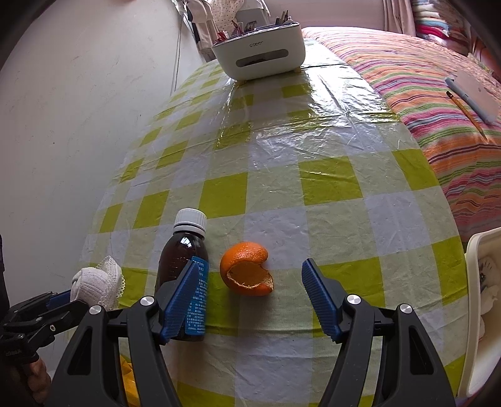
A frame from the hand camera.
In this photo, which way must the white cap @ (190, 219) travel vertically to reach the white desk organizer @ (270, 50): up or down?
up
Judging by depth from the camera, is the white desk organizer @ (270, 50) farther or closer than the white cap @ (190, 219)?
farther
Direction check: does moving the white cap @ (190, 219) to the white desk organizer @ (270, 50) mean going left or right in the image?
right
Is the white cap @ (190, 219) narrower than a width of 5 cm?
yes
